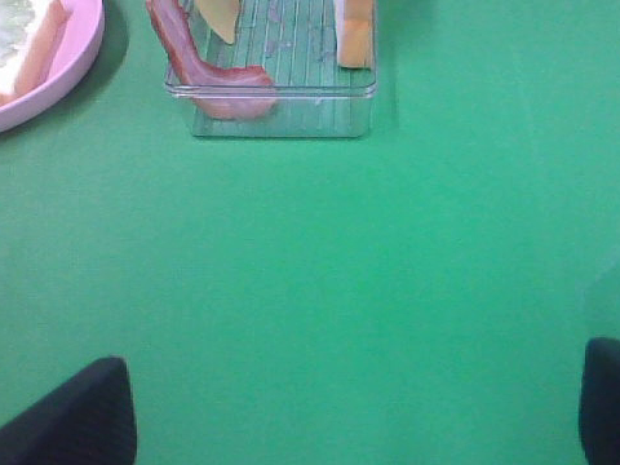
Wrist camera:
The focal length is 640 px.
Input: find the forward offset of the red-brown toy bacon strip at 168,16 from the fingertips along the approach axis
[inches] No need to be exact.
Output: 13
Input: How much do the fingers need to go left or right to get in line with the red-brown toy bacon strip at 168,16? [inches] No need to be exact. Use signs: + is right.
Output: -4
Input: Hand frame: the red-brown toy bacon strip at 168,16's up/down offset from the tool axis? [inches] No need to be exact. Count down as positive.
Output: -2
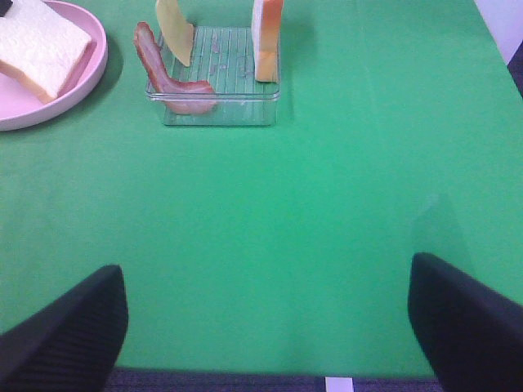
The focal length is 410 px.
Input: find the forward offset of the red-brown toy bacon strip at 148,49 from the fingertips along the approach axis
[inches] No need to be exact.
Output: 13
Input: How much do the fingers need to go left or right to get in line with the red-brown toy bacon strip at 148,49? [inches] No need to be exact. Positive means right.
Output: -4
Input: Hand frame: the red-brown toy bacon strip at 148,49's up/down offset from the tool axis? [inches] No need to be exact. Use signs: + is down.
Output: -2
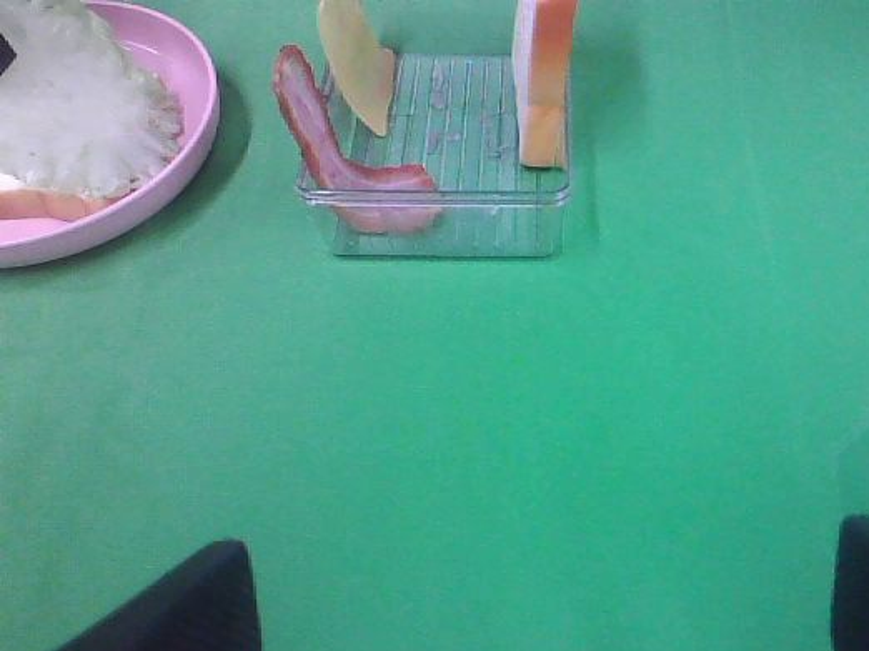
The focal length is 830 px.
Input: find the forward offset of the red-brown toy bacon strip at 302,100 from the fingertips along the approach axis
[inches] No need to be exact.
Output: 13
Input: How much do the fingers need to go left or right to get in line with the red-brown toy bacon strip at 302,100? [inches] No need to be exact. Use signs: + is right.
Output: -4
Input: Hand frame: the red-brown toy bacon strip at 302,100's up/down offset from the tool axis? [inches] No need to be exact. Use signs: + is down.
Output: -2
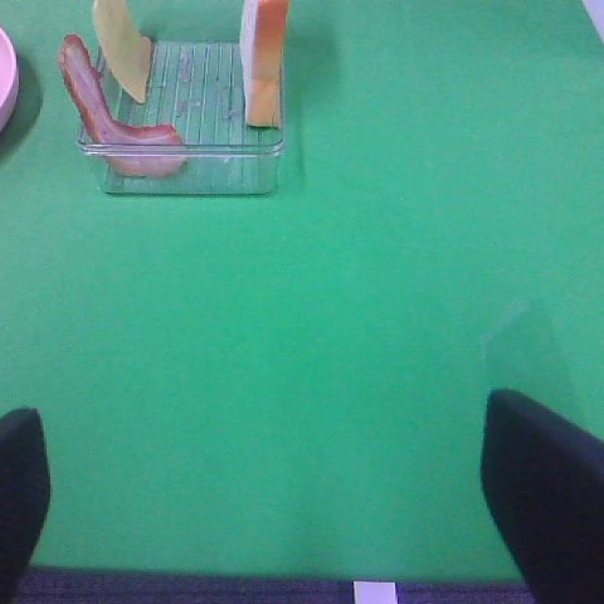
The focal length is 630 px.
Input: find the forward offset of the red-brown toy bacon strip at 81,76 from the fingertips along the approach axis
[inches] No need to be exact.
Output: 13
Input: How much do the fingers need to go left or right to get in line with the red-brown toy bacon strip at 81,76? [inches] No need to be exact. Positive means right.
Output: -4
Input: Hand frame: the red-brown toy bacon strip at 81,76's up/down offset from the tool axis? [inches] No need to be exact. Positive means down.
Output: -2
